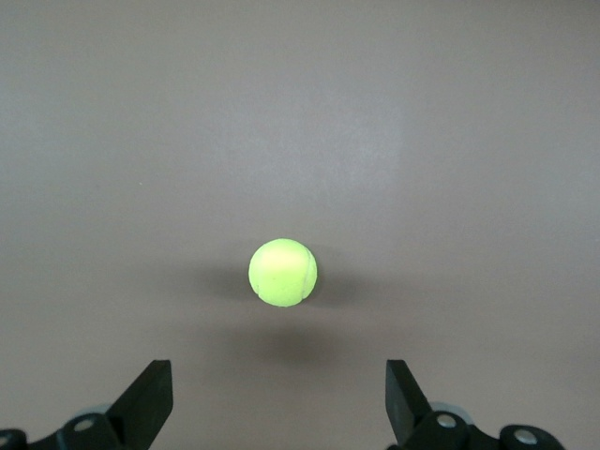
Input: In the eye-in-hand camera, how far vertically is the yellow-green tennis ball from the gripper's approach line?
Output: up 0.3 inches
Input: Going 20 inches along the direction the fingers point: short of the yellow-green tennis ball still?
Output: no
